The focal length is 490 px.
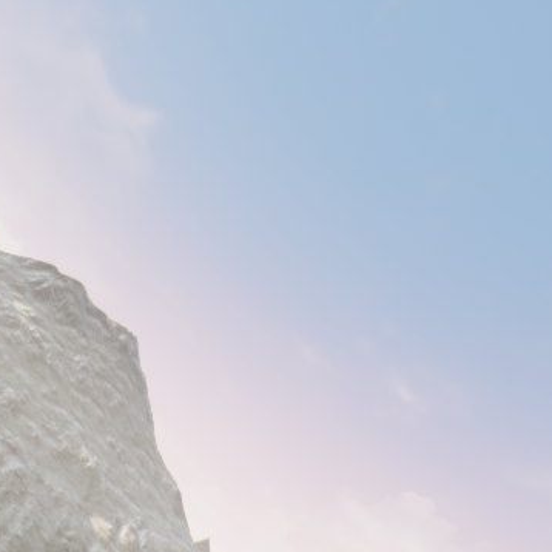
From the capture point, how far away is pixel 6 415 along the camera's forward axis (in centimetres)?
5055

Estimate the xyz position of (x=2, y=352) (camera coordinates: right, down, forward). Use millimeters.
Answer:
(-36076, 9756, 61628)

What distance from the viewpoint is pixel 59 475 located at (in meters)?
52.4

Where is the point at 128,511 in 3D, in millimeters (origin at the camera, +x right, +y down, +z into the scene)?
(-19421, 29179, 65191)

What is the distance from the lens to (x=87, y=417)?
7760 centimetres

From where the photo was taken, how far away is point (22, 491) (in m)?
41.0

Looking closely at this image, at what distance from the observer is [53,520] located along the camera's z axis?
43912 millimetres

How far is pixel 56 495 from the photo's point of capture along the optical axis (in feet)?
156

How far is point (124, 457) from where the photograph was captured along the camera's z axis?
81.2 meters

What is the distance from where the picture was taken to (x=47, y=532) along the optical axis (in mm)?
40464

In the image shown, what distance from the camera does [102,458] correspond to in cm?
7089

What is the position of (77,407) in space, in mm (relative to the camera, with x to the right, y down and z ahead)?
(-31421, 19992, 76354)
